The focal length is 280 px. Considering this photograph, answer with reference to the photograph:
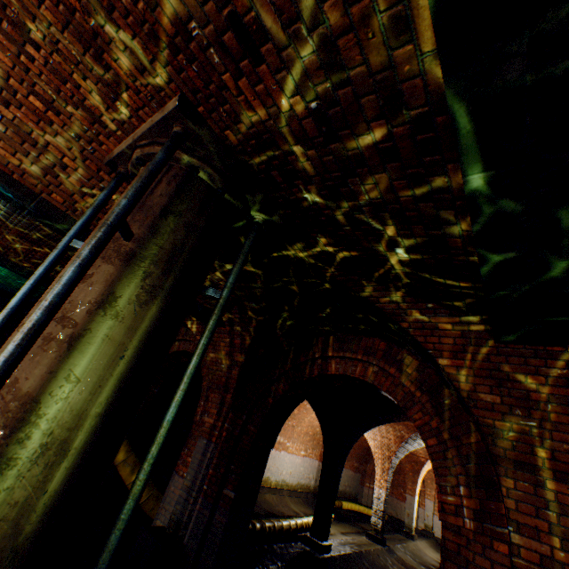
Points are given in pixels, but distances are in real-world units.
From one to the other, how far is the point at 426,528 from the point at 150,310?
23729mm

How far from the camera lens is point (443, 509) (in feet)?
11.2

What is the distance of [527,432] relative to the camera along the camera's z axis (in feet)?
9.86

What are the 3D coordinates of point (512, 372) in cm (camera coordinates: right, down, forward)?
(245, 95, 306)

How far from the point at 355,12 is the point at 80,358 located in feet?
7.94

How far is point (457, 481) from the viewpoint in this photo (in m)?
3.46

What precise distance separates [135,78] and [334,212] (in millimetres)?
1932

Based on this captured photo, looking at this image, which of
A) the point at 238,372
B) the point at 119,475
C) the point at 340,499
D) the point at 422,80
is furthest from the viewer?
the point at 340,499

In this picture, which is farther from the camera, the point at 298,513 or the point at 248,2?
the point at 298,513

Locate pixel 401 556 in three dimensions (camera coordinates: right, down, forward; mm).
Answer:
(4761, 11061, 11586)

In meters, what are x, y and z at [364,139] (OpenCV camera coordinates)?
(0.52, -0.95, 1.86)

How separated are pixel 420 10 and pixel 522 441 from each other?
388cm

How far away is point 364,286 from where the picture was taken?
362 cm

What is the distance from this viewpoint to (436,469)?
364cm

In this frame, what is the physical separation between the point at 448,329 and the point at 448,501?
82.2 inches

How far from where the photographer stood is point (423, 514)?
18.3 metres

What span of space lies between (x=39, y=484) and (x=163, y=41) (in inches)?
111

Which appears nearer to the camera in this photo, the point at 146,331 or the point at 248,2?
the point at 248,2

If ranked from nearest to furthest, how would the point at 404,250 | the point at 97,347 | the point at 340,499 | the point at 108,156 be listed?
the point at 97,347, the point at 404,250, the point at 108,156, the point at 340,499

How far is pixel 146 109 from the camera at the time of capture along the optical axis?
245cm

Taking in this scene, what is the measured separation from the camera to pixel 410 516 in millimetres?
15008

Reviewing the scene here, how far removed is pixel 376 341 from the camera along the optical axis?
486 cm
